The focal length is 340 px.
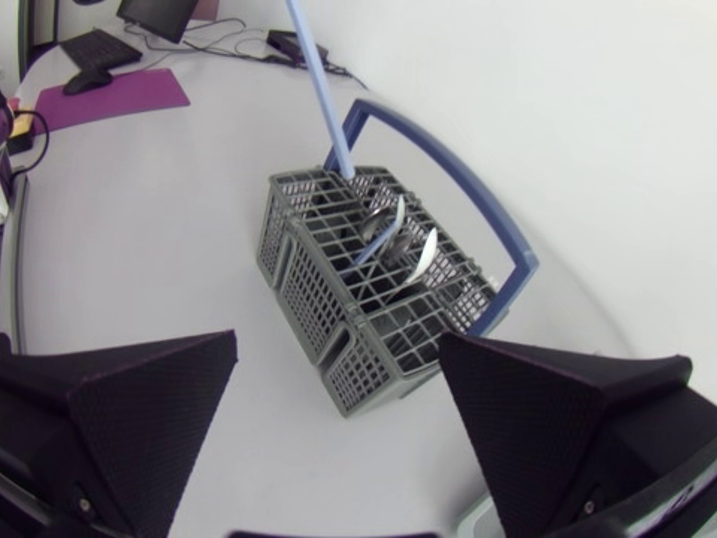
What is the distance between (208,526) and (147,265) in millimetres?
274

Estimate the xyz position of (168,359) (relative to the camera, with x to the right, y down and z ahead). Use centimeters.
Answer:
(-3.9, 1.9, 6.0)

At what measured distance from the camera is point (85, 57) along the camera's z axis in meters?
0.551

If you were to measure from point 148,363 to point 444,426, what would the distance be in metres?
0.341

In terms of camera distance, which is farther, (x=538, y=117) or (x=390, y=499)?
(x=538, y=117)

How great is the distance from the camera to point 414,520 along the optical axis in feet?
0.825

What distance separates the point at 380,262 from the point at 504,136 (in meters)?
0.604

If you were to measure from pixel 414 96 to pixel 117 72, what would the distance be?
794 mm

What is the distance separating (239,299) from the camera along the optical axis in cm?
34.4

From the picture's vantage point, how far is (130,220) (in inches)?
13.78

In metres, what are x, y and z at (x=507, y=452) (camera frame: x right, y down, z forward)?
(0.035, 0.043, 0.065)

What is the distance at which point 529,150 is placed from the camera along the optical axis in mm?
658

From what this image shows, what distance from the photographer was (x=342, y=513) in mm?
240

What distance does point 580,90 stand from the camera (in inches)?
20.38

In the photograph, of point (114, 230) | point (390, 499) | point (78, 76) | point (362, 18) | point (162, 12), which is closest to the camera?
point (390, 499)

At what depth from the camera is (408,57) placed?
801 millimetres

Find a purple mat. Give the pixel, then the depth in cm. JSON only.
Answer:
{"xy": [118, 96], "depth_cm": 50.3}

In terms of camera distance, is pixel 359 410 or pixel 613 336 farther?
pixel 613 336
